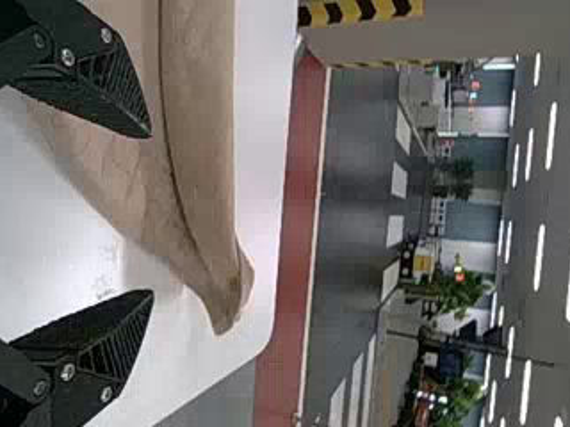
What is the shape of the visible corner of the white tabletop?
The visible corner of the white tabletop is rounded.
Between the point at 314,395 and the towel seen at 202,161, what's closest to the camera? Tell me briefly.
The towel seen at 202,161, I think.
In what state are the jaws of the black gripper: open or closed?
The jaws of the black gripper are open, with a clear gap between them.
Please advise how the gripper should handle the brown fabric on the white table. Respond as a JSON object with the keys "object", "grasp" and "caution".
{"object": "brown fabric", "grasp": "Pinch a raised fold or an edge of the fabric between the two jaws and lift it slowly.", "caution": "Avoid pressing the jaw tips hard against the tabletop or letting the fabric snag."}
